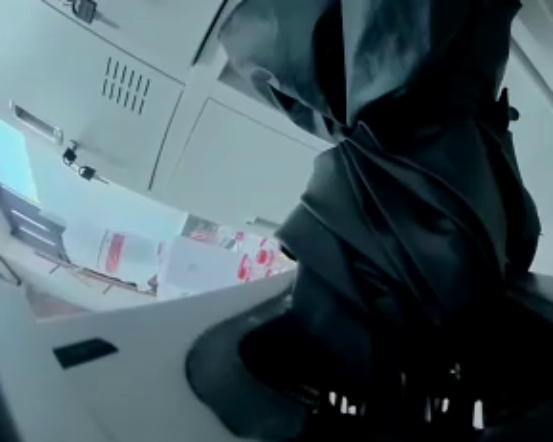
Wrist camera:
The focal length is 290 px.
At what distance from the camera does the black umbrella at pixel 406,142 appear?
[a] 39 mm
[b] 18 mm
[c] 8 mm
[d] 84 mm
[d]
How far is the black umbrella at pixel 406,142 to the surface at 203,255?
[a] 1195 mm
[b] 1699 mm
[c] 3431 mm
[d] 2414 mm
[b]
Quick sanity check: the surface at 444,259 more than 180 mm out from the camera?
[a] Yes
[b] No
[b]
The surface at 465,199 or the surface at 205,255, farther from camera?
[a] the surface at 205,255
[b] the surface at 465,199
[a]
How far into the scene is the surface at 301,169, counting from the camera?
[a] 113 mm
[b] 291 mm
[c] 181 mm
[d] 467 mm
[d]
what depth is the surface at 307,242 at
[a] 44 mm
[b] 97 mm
[b]
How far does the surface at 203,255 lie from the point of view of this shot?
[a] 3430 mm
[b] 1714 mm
[b]
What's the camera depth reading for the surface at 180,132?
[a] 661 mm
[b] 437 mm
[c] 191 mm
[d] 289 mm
[b]
